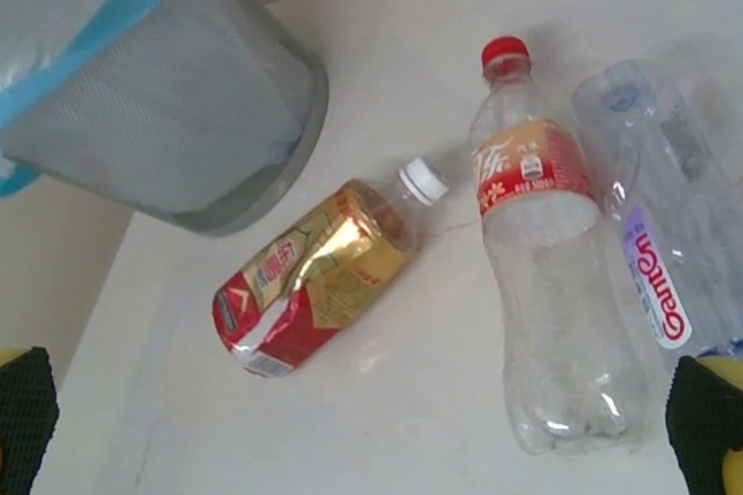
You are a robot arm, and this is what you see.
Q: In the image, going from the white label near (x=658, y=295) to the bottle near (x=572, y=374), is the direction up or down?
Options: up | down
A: down
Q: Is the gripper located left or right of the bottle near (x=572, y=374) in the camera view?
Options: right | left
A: left
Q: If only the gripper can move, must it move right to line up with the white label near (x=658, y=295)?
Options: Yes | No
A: Yes
